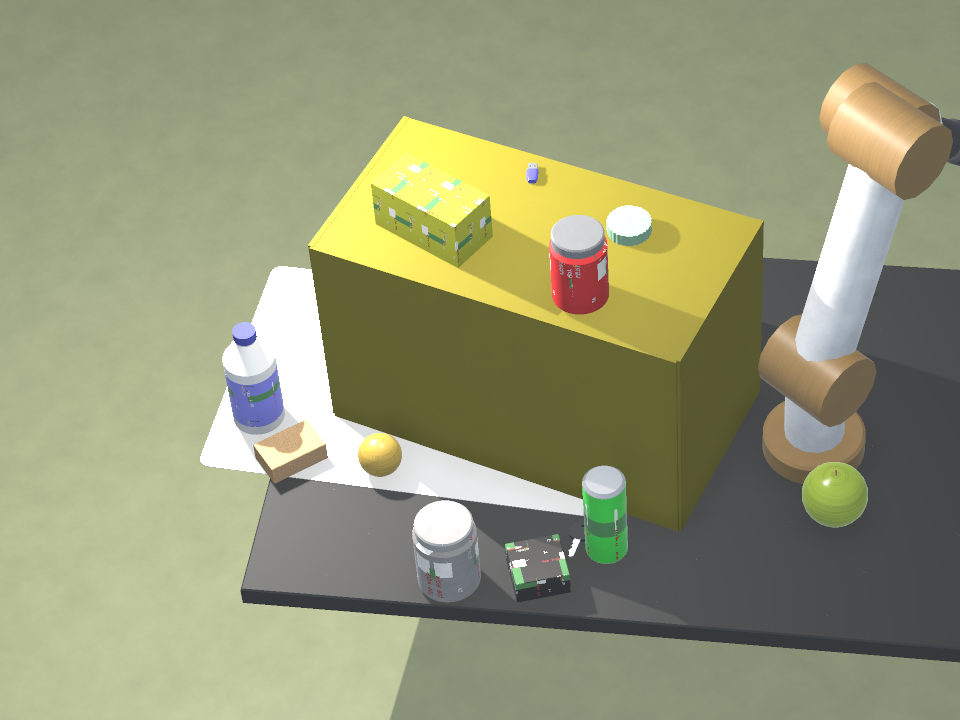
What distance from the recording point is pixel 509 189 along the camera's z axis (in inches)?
133.47

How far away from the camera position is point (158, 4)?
524.9cm

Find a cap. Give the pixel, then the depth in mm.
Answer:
(629, 225), 3310 mm

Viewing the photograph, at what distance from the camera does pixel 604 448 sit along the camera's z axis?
334.9 cm

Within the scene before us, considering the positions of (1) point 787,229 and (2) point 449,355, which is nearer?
(2) point 449,355

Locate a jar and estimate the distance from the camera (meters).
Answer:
(446, 551), 3.270 meters

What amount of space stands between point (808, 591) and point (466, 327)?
20.87 inches

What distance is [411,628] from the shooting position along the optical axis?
417.7cm

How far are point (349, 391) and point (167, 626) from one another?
33.48 inches

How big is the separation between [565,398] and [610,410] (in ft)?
0.20

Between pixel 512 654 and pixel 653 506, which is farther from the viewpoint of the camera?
pixel 512 654

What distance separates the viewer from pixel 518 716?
4.05 m

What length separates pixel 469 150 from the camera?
135.58 inches

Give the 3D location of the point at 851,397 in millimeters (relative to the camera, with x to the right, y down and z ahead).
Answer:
(460, 46, 3354)

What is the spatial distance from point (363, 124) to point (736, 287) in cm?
179.0

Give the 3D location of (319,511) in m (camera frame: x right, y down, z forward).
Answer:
(-0.205, 0.193, 3.458)

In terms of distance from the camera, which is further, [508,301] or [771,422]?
[771,422]

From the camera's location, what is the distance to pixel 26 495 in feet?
14.47

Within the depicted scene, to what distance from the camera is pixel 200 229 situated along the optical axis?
4.81 meters
